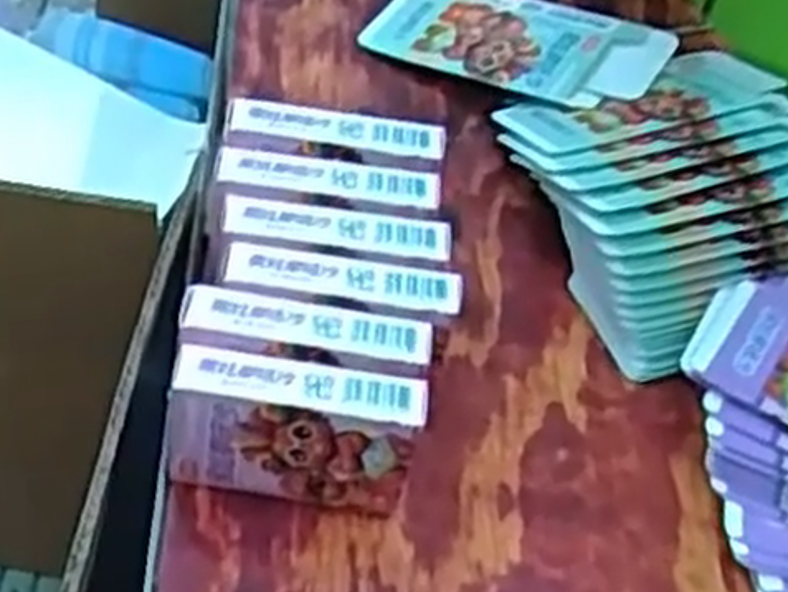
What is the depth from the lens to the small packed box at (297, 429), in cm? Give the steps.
Edge pixels: (167, 407), (413, 449)
Actual size parallel to the image plane ≈ 9.5 cm
Size in pixels = √((413 − 167)² + (449 − 407)²) = 250 px
Focal length ≈ 1300 px
Depth = focal length × actual size ÷ size in pixels = 1300 × 9.5 ÷ 250 = 49.4 cm
